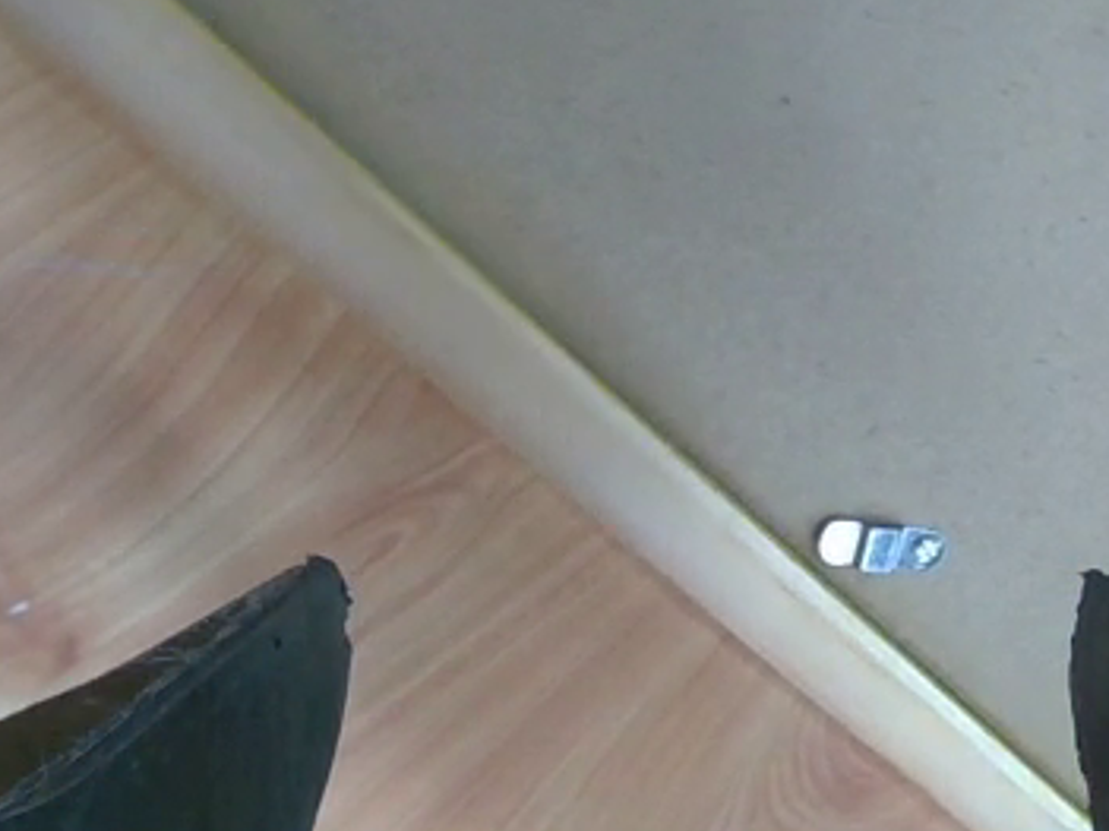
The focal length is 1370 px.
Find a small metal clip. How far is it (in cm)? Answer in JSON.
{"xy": [883, 545], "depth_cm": 23.4}
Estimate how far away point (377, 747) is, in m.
0.225
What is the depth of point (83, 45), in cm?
17.9
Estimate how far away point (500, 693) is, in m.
0.228
